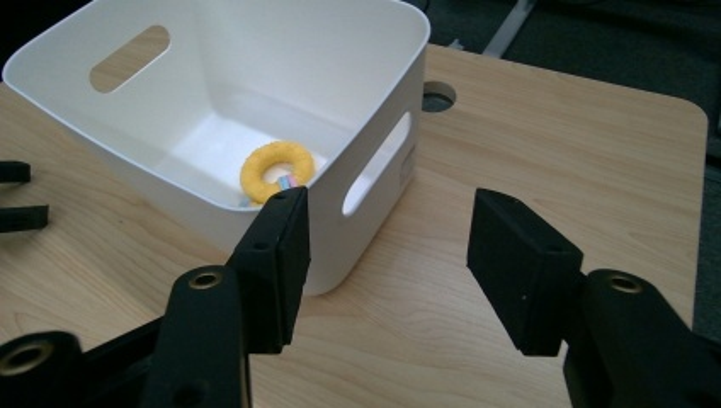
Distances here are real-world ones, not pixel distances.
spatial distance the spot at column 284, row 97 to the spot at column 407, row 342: 27.8 cm
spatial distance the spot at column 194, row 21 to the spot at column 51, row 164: 23.0 cm
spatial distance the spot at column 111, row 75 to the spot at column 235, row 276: 53.8 cm
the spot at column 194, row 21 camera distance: 35.6 cm
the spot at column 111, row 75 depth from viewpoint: 47.8 cm
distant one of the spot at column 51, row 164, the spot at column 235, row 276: The spot at column 51, row 164
